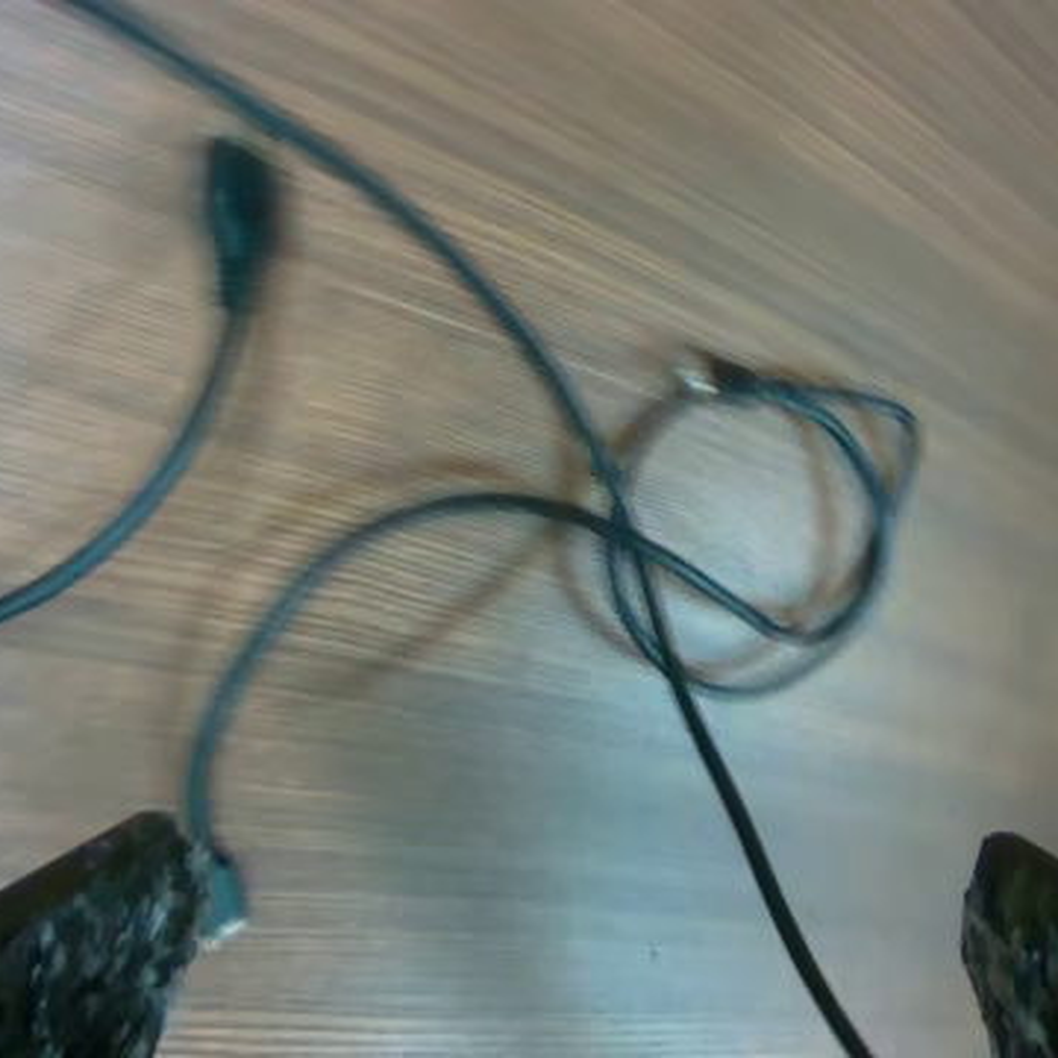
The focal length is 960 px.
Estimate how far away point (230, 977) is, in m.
0.298
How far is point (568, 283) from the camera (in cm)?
30.4
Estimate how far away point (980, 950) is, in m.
0.094
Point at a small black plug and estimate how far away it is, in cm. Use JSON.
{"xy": [242, 177], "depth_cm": 25.0}
